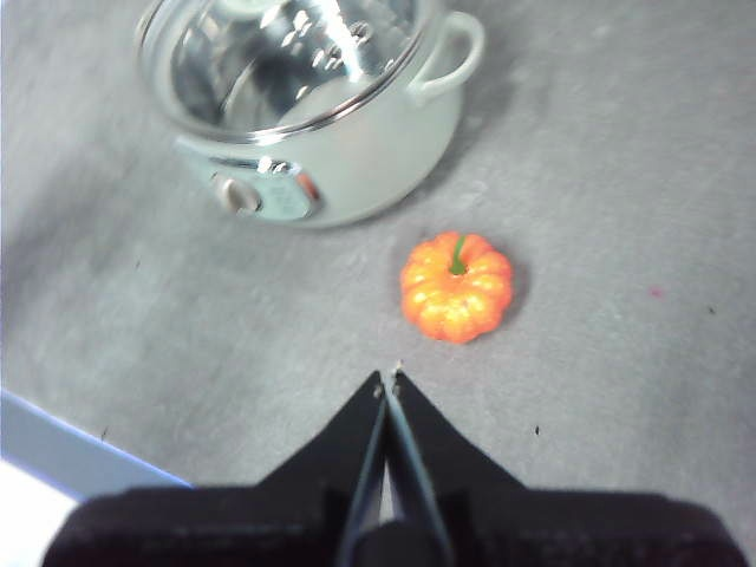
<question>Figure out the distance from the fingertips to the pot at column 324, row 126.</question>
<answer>Around 25.9 centimetres.</answer>
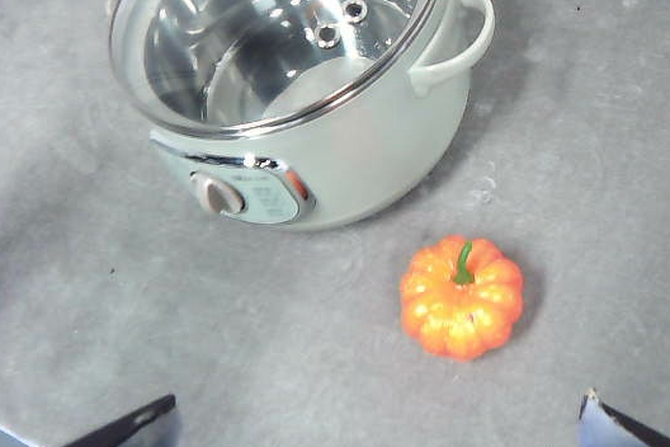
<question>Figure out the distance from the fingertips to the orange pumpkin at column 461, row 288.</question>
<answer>Around 23.8 centimetres.</answer>
